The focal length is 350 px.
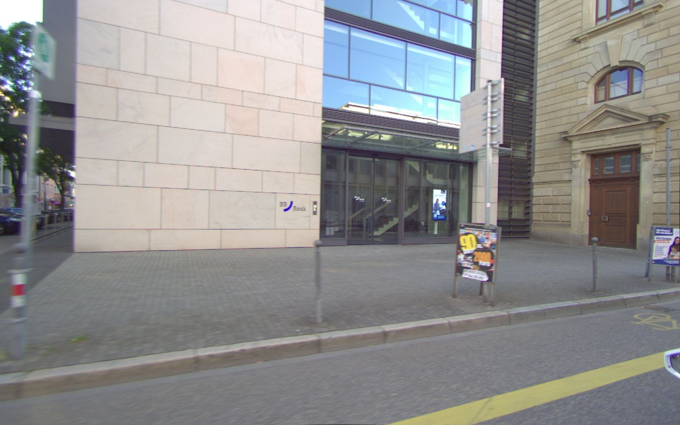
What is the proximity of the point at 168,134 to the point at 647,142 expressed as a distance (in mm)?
17002

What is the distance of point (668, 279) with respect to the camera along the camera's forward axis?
7934 mm

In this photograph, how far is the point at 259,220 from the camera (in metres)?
11.0

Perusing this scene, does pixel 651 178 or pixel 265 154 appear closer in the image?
pixel 265 154

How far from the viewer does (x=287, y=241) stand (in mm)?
10952

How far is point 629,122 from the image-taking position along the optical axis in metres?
13.8

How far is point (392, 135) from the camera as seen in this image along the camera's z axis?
44.7ft

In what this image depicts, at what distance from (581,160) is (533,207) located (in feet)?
9.49

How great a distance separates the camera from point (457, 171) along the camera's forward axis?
41.1 m

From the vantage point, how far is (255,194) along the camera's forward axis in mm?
10897

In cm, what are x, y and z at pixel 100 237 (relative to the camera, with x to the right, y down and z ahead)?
(-640, 57, 921)

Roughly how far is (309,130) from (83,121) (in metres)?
6.19

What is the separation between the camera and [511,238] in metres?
15.0

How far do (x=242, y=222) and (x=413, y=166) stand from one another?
3026 centimetres

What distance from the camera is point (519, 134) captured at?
58.2 ft

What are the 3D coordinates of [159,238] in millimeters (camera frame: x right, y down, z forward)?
(-5147, 635, 9812)

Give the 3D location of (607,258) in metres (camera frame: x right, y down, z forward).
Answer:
(7.95, 1.24, 10.45)

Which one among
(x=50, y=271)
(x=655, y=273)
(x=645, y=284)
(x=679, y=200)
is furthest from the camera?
(x=679, y=200)

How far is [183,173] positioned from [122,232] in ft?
7.20

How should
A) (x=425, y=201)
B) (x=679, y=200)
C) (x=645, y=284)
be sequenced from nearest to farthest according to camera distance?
(x=645, y=284) → (x=679, y=200) → (x=425, y=201)

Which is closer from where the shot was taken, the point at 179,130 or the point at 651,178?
the point at 179,130

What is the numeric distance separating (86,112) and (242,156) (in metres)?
3.99

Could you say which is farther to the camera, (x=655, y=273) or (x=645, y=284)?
(x=655, y=273)
